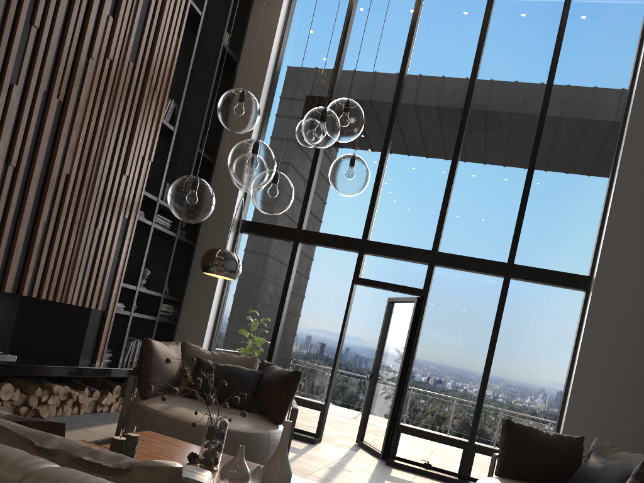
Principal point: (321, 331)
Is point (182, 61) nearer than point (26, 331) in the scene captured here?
No

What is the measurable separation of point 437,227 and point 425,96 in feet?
5.51

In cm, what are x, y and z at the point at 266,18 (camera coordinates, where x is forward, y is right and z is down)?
(714, -71, -405)

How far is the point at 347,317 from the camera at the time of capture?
6679 mm

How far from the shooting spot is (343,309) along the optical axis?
677 cm

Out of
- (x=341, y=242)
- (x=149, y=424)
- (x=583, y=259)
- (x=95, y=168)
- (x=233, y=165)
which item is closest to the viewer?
(x=233, y=165)

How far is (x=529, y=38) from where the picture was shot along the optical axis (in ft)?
21.1

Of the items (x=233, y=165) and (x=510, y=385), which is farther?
(x=510, y=385)

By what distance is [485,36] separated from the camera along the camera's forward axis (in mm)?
6480

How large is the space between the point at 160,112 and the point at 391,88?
2.90 m

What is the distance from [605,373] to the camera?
18.5 ft

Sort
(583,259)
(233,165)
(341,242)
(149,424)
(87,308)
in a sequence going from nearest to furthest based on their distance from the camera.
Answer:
(233,165), (149,424), (87,308), (583,259), (341,242)

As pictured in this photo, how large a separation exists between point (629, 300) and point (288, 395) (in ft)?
12.0

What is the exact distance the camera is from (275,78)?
23.8ft

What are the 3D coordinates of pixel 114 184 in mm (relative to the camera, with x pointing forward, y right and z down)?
(5253, -1978, -1399)

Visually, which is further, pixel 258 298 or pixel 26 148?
pixel 258 298

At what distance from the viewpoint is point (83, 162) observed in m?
4.83

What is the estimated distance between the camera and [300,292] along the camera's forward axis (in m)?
6.95

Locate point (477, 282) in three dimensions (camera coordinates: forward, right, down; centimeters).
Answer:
(635, 180, -56)

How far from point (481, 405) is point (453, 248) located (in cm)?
185

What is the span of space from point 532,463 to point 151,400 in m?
3.23

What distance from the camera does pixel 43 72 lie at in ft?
14.0

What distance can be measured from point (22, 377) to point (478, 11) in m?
6.53
